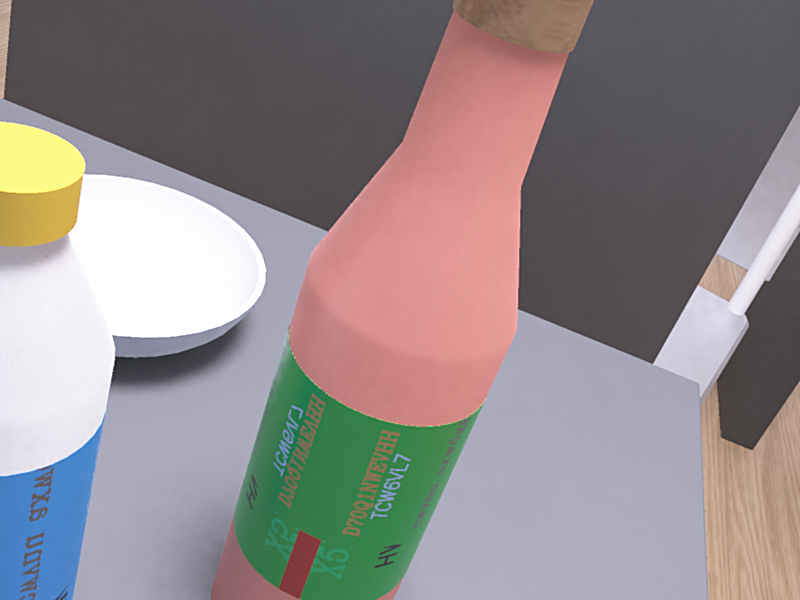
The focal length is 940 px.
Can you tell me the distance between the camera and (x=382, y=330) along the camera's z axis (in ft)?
0.76

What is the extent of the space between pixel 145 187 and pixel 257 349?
0.10 m

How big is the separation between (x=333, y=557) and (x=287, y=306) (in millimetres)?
221

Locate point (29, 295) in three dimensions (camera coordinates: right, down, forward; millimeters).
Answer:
(-80, -1, 201)

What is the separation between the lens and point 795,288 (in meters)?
1.93

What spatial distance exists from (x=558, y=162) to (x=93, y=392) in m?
0.50

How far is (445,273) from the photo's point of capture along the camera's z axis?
228 millimetres

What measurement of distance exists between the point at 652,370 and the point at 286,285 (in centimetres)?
21.3

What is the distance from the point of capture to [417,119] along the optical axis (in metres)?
0.23

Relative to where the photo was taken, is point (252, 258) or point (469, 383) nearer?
point (469, 383)

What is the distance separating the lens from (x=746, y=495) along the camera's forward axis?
1.88 m

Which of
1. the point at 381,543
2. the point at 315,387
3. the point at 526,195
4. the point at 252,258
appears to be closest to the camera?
the point at 315,387

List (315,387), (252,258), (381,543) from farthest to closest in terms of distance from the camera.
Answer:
1. (252,258)
2. (381,543)
3. (315,387)

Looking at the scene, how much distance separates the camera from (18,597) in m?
0.24

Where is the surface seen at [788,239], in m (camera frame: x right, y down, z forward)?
(0.579, -0.090, 1.399)

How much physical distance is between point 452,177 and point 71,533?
0.14m

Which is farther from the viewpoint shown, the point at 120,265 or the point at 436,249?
the point at 120,265

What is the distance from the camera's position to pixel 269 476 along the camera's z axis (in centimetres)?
27.2

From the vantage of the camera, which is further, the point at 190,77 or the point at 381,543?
the point at 190,77

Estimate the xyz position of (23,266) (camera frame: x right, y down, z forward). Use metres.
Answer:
(-0.080, -0.007, 0.199)

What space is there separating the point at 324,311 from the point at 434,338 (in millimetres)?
30

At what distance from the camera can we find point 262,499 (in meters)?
0.28

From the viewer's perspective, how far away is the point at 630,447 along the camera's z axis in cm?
46.7
